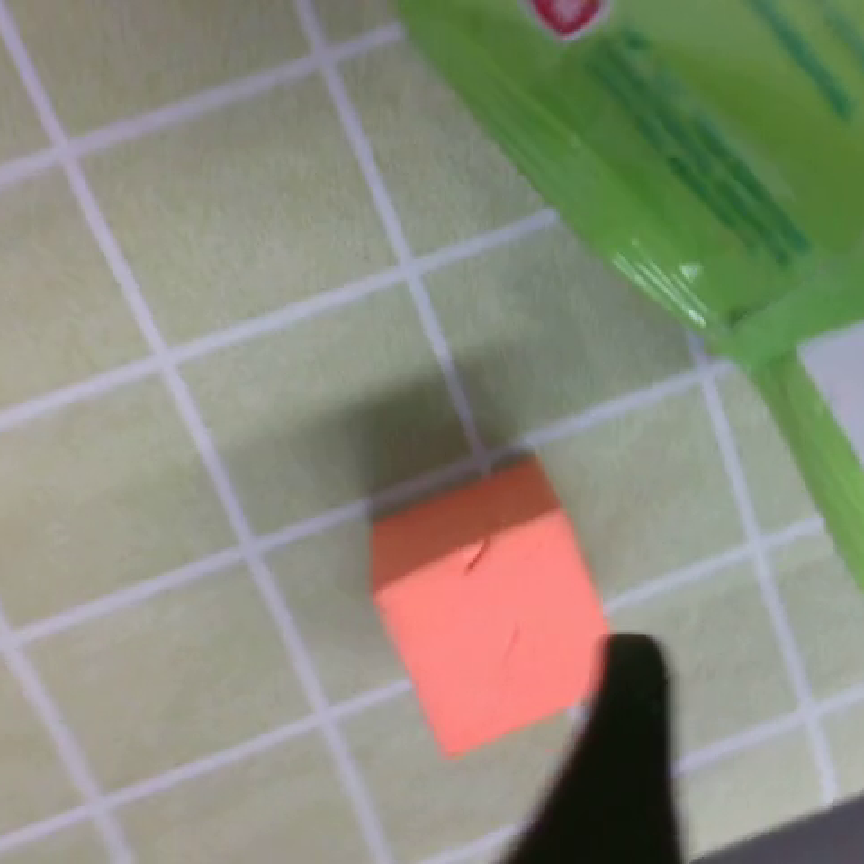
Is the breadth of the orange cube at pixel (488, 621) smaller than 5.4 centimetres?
yes
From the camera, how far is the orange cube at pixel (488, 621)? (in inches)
~7.3 inches
